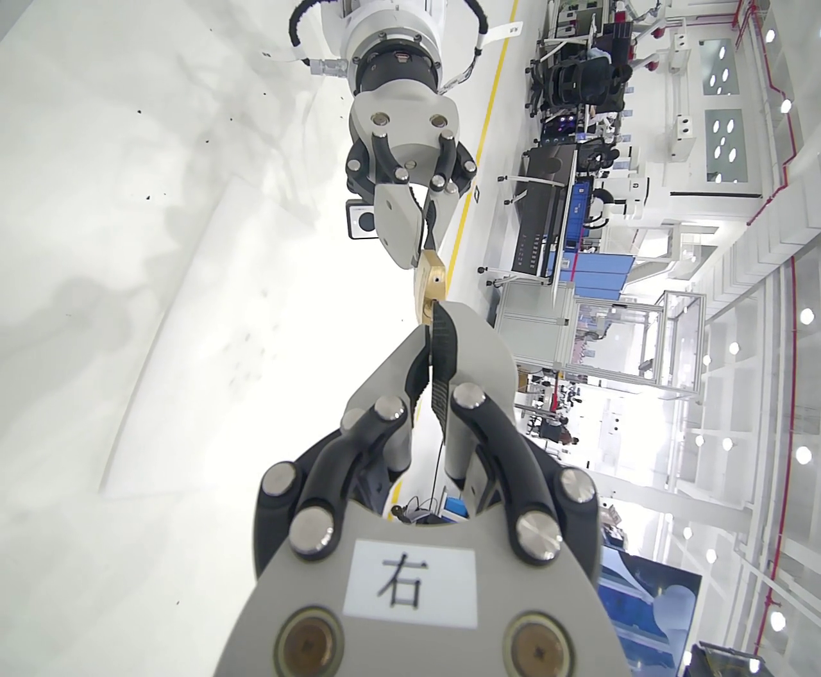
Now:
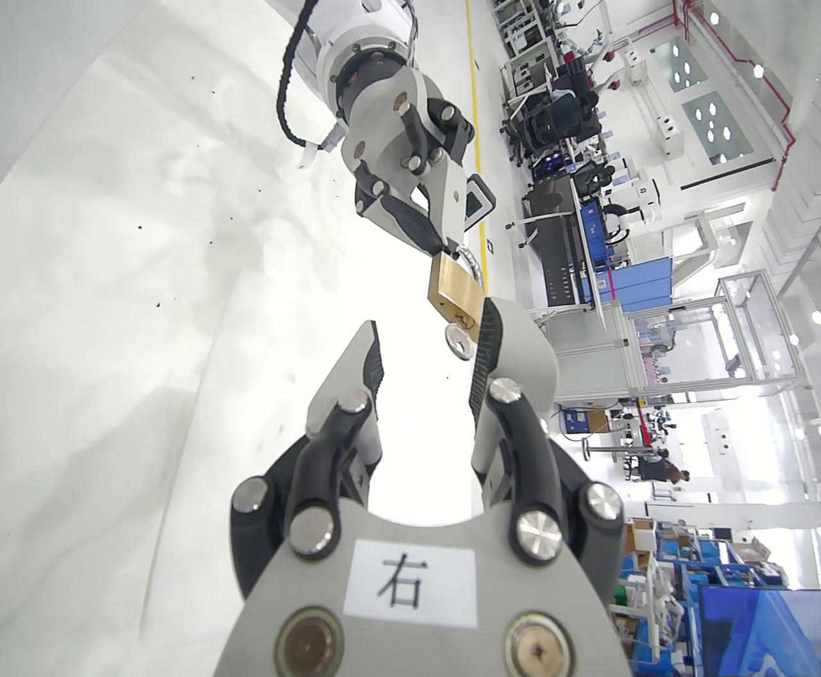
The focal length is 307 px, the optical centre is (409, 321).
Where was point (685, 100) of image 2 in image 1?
[710, 107]
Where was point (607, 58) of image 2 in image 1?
[656, 33]
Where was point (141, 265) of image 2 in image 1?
[135, 152]
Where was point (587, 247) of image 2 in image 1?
[565, 224]
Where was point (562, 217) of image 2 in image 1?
[553, 187]
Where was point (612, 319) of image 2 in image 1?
[562, 298]
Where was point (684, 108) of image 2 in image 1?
[706, 114]
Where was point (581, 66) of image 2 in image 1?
[628, 32]
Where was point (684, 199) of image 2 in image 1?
[668, 204]
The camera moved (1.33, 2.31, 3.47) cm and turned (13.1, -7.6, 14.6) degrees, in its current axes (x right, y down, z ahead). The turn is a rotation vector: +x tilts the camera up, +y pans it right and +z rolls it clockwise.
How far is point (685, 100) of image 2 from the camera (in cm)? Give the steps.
Same point in image 1: (710, 107)
Lens distortion: too large to triangulate
Estimated depth ≈ 512.3 cm
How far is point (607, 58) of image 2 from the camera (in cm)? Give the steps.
Same point in image 1: (656, 33)
Lens distortion: too large to triangulate
Estimated depth ≈ 397.0 cm
